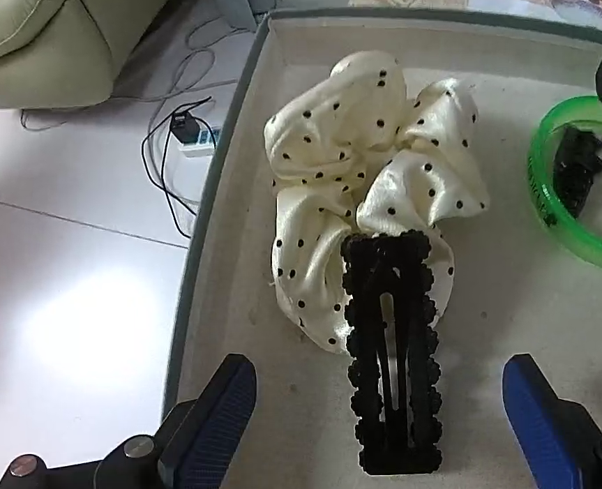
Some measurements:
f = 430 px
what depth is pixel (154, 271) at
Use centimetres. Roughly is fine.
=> 86 centimetres
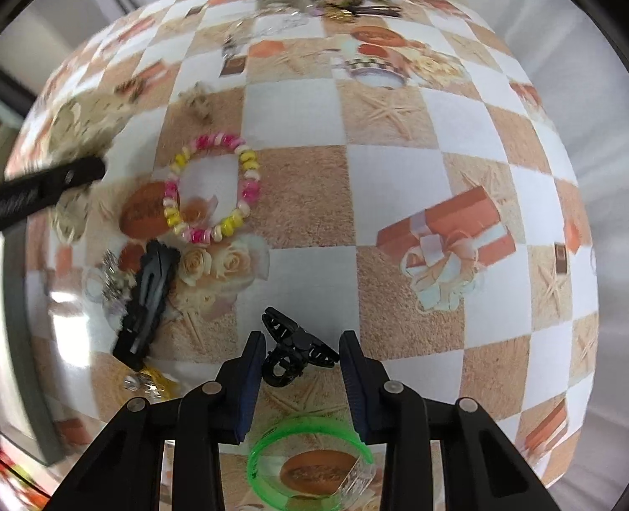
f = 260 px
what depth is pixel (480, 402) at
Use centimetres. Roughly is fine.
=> 13 centimetres
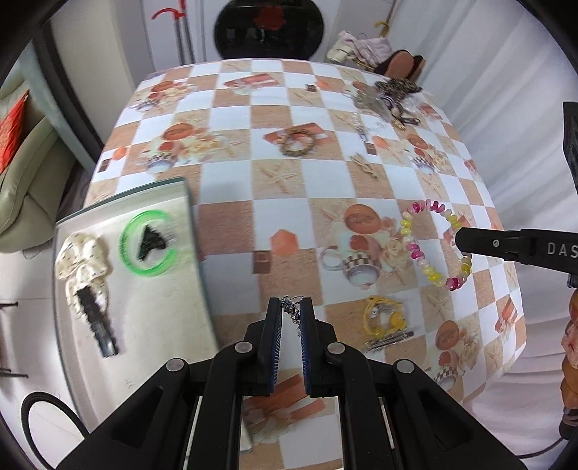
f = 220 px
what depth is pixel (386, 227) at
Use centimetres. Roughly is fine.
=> 27 centimetres
